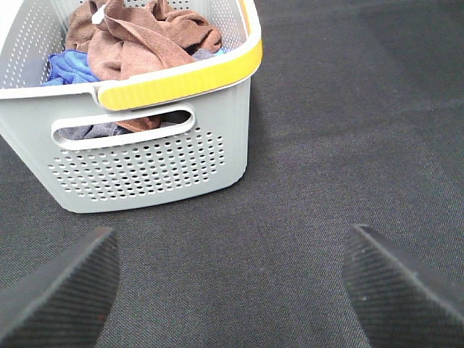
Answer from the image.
> If a hook dragged the bright blue cloth at <69, 67> horizontally until it lined up with the picture's centre, would it move right or left?
right
> If you guide a person facing the camera toward the bright blue cloth at <69, 67> by clock directions, with 12 straight ahead, is it closer to 3 o'clock or 9 o'clock?
3 o'clock
